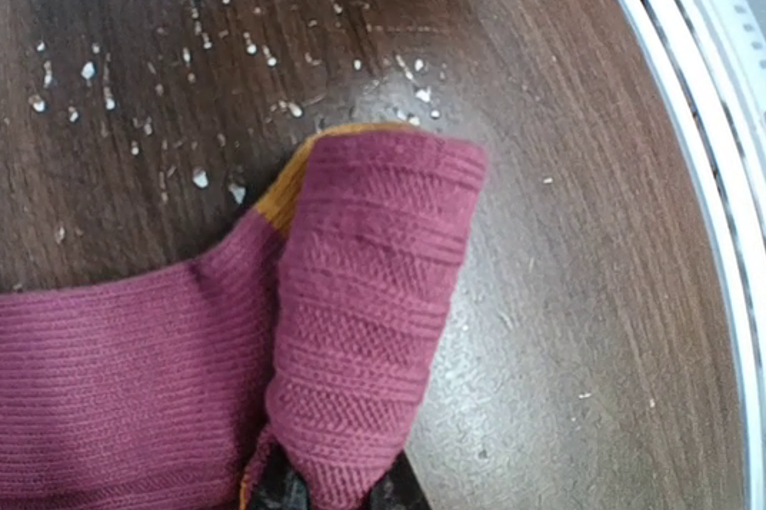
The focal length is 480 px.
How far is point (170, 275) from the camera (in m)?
0.097
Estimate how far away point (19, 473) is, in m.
0.077
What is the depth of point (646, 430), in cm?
12.5
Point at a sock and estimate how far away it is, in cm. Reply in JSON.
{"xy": [372, 256], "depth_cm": 7.2}
